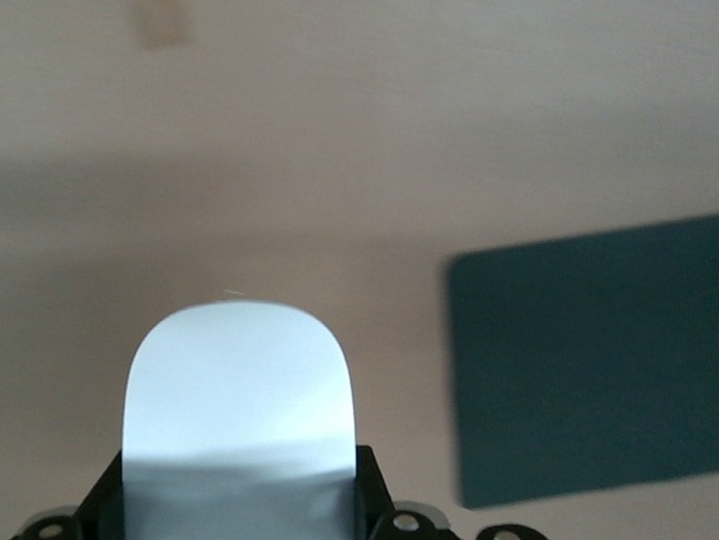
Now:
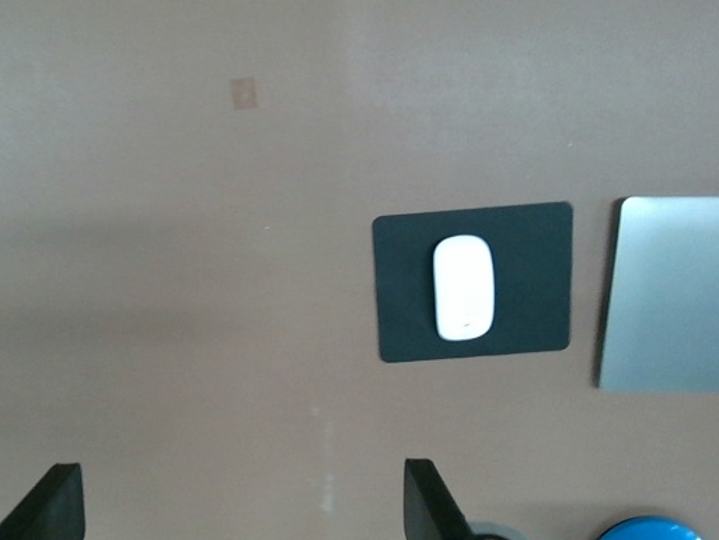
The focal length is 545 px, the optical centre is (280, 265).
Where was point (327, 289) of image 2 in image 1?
[356, 410]
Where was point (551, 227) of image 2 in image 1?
out of view
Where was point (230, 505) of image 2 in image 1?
out of view
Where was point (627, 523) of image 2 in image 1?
out of view
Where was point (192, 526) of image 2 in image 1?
out of view
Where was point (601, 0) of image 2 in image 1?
out of view
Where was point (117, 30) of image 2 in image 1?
out of view
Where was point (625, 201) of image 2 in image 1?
out of view
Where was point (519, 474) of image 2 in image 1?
out of view
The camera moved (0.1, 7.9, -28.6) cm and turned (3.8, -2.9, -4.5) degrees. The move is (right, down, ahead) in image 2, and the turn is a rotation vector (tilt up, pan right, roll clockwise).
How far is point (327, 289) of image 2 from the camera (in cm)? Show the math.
In image 1: (356, 410)
Lens distortion: small
Without the rotation = (356, 410) rotated by (-3.8, 2.9, 4.5) degrees = (373, 458)
Shift in y = 458 - 289 = 169 px
Pixels from centre = 458 - 265 = 193 px
Depth = (focal length * move down - pixels from centre * move ahead) / shift = (545 * 7.9 - 193 * (-28.6)) / 169 = (4305.5 - (-5519.8)) / 169 = 9825.3 / 169 = 58.1 cm
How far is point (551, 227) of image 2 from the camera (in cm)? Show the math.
In image 1: out of view, so can't triangulate
Estimated depth: about 55.9 cm
